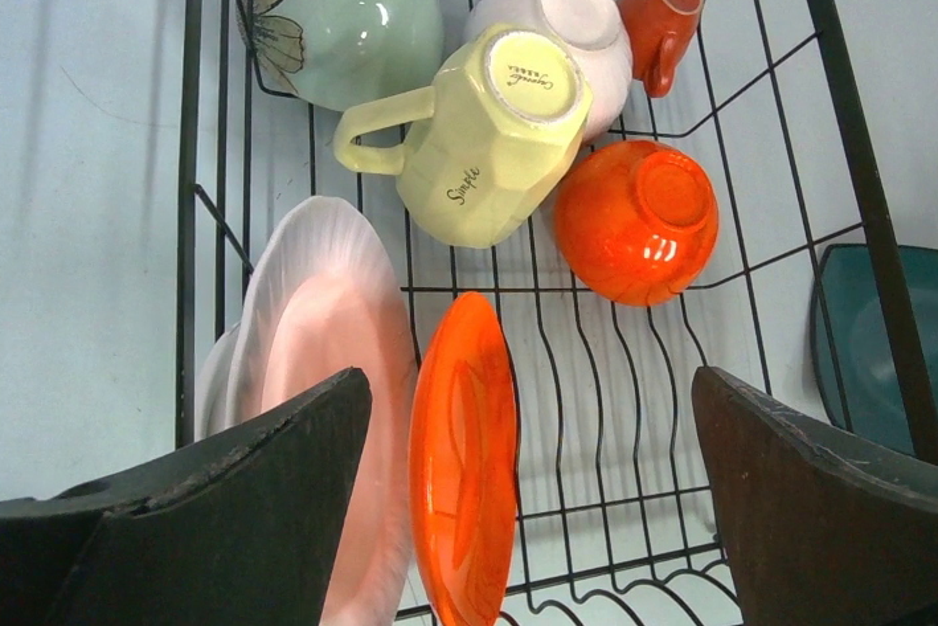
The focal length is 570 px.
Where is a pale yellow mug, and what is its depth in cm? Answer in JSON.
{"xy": [492, 139], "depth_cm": 24.5}
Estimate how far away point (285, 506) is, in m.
0.099
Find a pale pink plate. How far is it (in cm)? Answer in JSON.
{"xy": [320, 351], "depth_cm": 25.0}
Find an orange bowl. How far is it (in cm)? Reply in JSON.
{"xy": [635, 221], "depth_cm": 32.8}
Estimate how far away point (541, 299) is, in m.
0.371
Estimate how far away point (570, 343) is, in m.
0.372
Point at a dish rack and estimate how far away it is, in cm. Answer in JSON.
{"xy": [885, 258], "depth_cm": 28.3}
